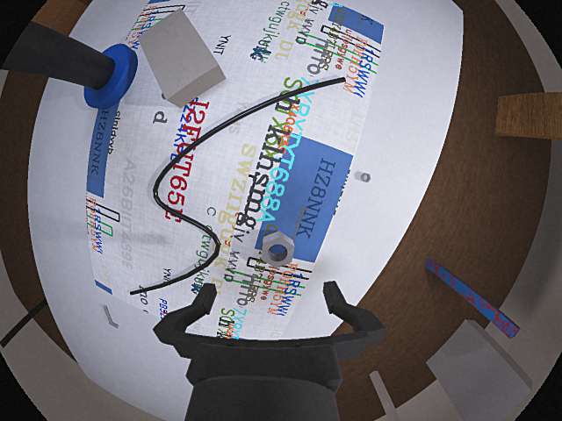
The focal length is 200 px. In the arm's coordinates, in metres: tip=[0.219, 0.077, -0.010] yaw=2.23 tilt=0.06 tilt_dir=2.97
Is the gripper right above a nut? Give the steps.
Nut: pixel (279, 257)
Going straight down, the gripper lands at: (268, 248)
Gap right in the picture ≈ 0.012 m
Gap up in the picture ≈ -0.006 m
Picture right, in the arm's axes = (cos(yaw), sin(yaw)) = (cos(2.23), sin(2.23)) = (-0.612, 0.790)
Picture up, in the arm's axes = (-sin(yaw), cos(yaw)) = (-0.790, -0.612)
Move = gap right × picture right + gap up × picture up = 0.012 × (-0.612, 0.790) + (-0.006) × (-0.790, -0.612) = (-0.003, 0.013) m
Target = tip + move = (0.219, 0.077) + (-0.003, 0.013) = (0.216, 0.090) m
Length of the move = √((-0.003)² + 0.013²) = 0.013 m
Lined up (within 0.02 m)? 0.013 < 0.02, so yes
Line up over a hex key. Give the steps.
Hex key: pixel (110, 317)
Going straight down, the gripper lands at: (268, 248)
Gap right in the picture ≈ -0.321 m
Gap up in the picture ≈ -0.155 m
Picture right, in the arm's axes = (cos(yaw), sin(yaw)) = (cos(2.23), sin(2.23)) = (-0.612, 0.790)
Picture up, in the arm's axes = (-sin(yaw), cos(yaw)) = (-0.790, -0.612)
Move = gap right × picture right + gap up × picture up = -0.321 × (-0.612, 0.790) + (-0.155) × (-0.790, -0.612) = (0.319, -0.159) m
Target = tip + move = (0.219, 0.077) + (0.319, -0.159) = (0.538, -0.082) m
Length of the move = √(0.319² + (-0.159)²) = 0.356 m
Lined up to begin with (within 0.02 m)? 0.356 ≥ 0.02, so no
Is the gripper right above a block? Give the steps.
Block: pixel (180, 59)
Going straight down, the gripper lands at: (268, 248)
Gap right in the picture ≈ -0.075 m
Gap up in the picture ≈ 0.201 m
Picture right, in the arm's axes = (cos(yaw), sin(yaw)) = (cos(2.23), sin(2.23)) = (-0.612, 0.790)
Picture up, in the arm's axes = (-sin(yaw), cos(yaw)) = (-0.790, -0.612)
Move = gap right × picture right + gap up × picture up = -0.075 × (-0.612, 0.790) + 0.201 × (-0.790, -0.612) = (-0.113, -0.182) m
Target = tip + move = (0.219, 0.077) + (-0.113, -0.182) = (0.106, -0.105) m
Length of the move = √((-0.113)² + (-0.182)²) = 0.214 m
Lined up (within 0.02 m)? 0.214 ≥ 0.02, so no
